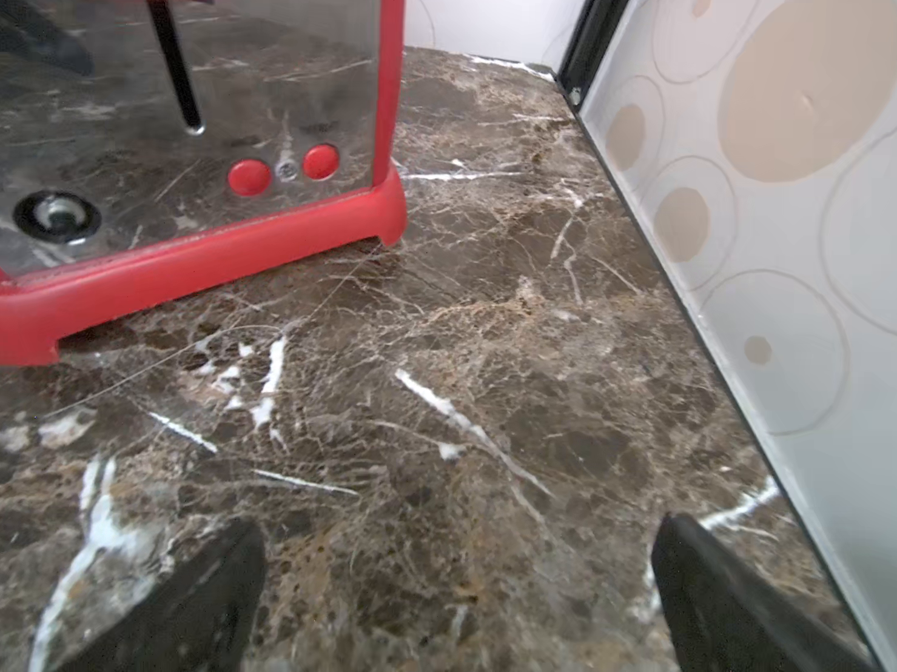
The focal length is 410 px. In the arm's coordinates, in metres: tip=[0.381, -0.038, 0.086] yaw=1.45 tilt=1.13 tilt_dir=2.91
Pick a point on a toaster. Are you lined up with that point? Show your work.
Toaster: at (134, 165)
Spot straight below the gripper: (421, 575)
Offset right in the image ≈ -0.110 m
Offset up in the image ≈ 0.093 m
Image right, in the arm's axes = (cos(yaw), sin(yaw)) = (cos(1.45), sin(1.45)) = (0.121, 0.993)
Image up, in the arm's axes = (-sin(yaw), cos(yaw)) = (-0.993, 0.121)
Move = offset right × image right + offset up × image up = -0.110 × (0.121, 0.993) + 0.093 × (-0.993, 0.121) = (-0.106, -0.098) m
New position = tip + move = (0.381, -0.038) + (-0.106, -0.098) = (0.275, -0.136) m
Length of the move = √((-0.106)² + (-0.098)²) = 0.144 m
Lined up (within 0.02 m)? 0.144 ≥ 0.02, so no
